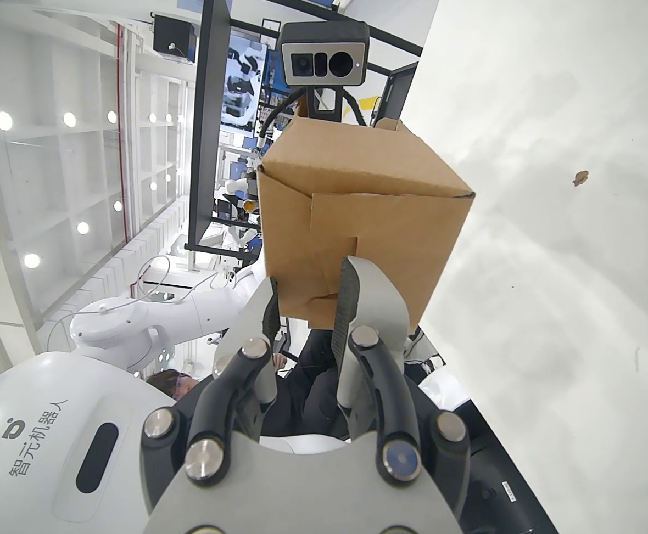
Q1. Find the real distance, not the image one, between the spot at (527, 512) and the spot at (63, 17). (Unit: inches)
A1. 219.7

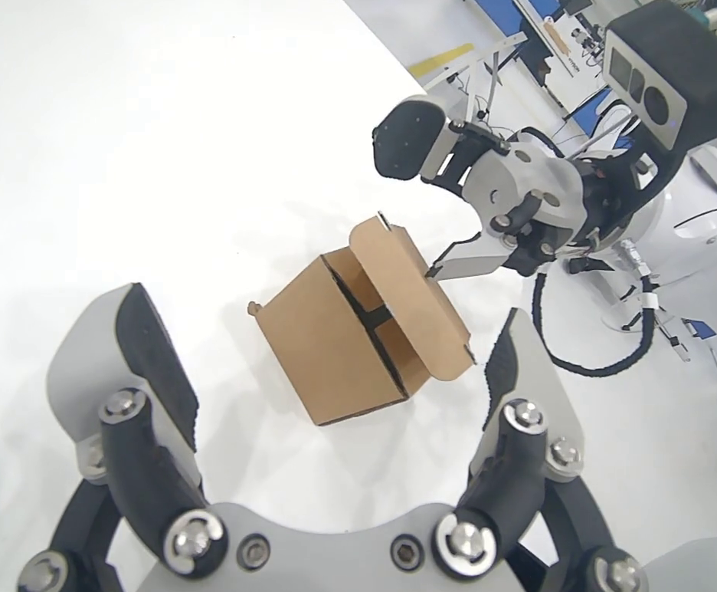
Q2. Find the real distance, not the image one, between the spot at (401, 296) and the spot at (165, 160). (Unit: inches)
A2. 7.6

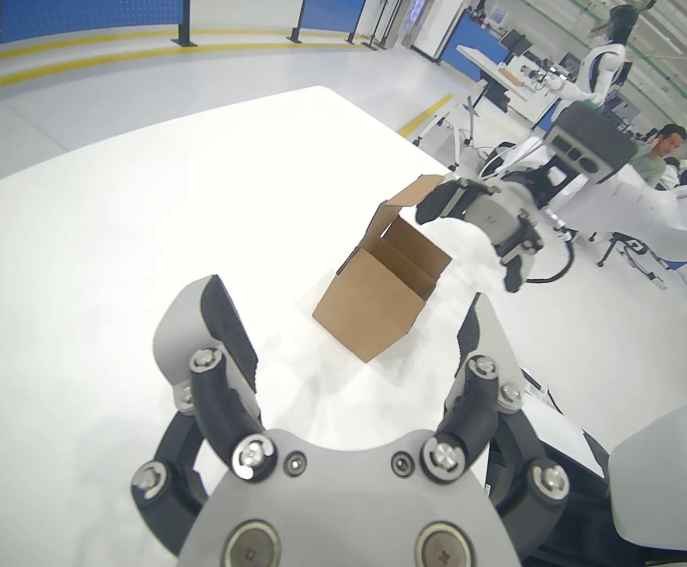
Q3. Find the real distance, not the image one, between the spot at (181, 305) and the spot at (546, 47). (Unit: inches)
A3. 265.7

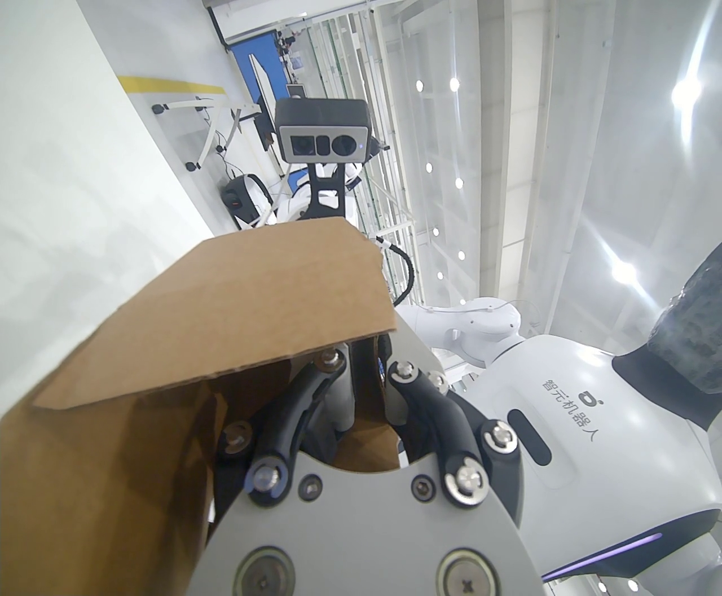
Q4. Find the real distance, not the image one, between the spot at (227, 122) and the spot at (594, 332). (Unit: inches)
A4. 223.4

